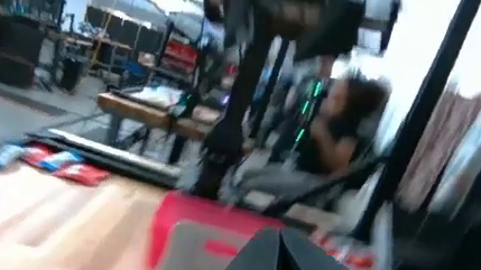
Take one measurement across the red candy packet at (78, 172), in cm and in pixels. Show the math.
Actual size ≈ 7.1 cm
Edge pixels: (63, 168), (102, 180)
Size in the image = sqrt((102 - 63)^2 + (180 - 168)^2) = 41 px
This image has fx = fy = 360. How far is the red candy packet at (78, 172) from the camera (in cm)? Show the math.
Distance from the camera = focal length * actual size / size in the image = 360 * 7.1 / 41 = 62.3 cm
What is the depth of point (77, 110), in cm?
478.9
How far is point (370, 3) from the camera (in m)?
0.300
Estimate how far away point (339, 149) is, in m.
2.085
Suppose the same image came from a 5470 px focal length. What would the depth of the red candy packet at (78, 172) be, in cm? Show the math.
Distance from the camera = focal length * actual size / size in the image = 5470 * 7.1 / 41 = 947.2 cm
